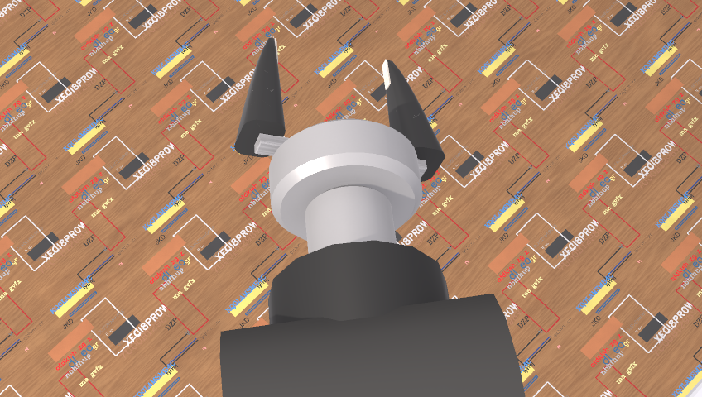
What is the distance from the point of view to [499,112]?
165.5 centimetres

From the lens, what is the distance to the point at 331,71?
1.676 metres

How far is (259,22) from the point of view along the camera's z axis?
5.583ft

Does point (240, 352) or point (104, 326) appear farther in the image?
point (104, 326)

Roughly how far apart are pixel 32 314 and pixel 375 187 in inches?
43.44

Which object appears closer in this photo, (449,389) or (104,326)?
(449,389)

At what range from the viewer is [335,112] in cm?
165.4

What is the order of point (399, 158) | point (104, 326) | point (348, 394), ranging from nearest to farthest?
point (348, 394) → point (399, 158) → point (104, 326)

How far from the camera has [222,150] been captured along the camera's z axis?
5.364ft

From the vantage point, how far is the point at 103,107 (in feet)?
5.433

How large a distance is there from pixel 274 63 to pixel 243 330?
16.3 centimetres

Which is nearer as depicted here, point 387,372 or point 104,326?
point 387,372

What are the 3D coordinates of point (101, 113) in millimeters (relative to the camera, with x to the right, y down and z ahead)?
(-345, -117, 1653)

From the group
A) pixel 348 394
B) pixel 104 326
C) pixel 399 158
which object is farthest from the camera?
pixel 104 326

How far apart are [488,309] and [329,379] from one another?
0.071 metres

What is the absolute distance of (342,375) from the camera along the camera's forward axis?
0.451 meters

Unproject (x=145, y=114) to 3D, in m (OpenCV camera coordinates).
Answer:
(-0.284, -0.116, 1.653)

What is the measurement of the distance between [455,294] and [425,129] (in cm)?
99.1

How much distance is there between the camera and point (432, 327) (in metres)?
0.464

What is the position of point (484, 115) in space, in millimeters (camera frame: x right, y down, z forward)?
(185, -115, 1653)

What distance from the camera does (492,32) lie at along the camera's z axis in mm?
1697

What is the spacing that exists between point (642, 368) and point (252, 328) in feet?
3.751

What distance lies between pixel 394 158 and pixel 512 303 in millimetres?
1050
